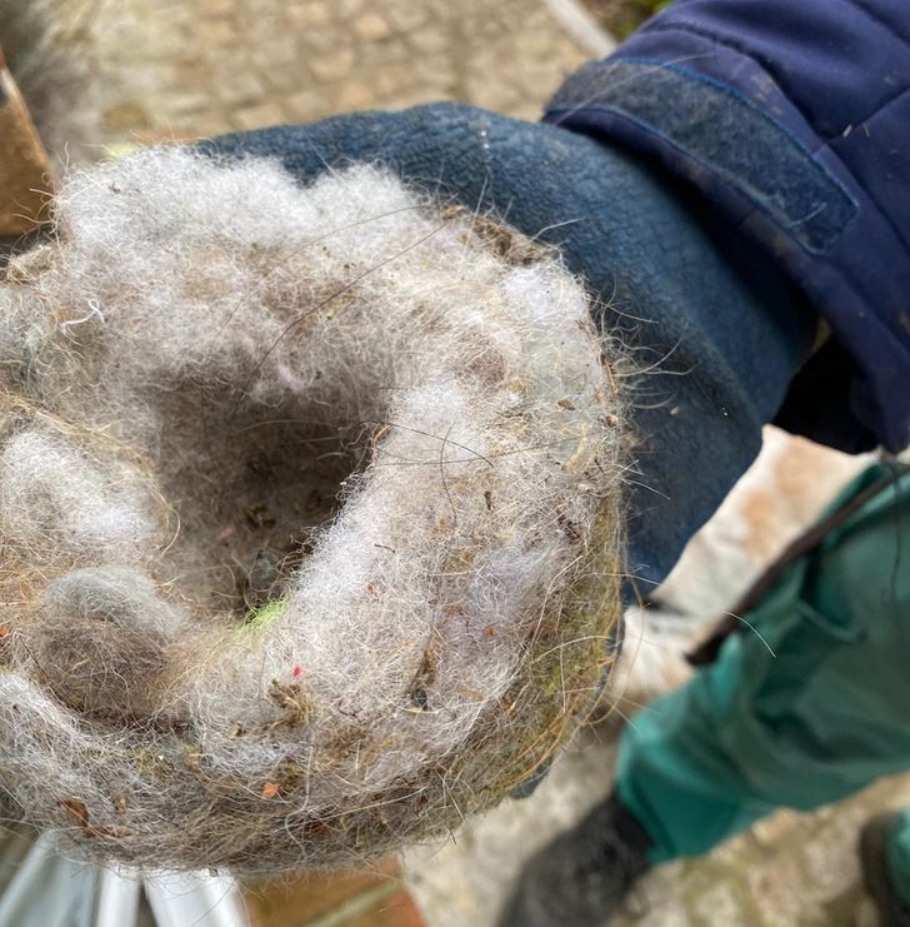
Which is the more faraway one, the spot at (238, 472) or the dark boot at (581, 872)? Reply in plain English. Farther: the dark boot at (581, 872)
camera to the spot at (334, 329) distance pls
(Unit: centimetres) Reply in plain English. Approximately 53.9 cm.
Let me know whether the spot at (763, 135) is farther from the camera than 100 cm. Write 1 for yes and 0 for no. 0
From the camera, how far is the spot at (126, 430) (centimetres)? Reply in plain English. Looks like 53.9 cm.
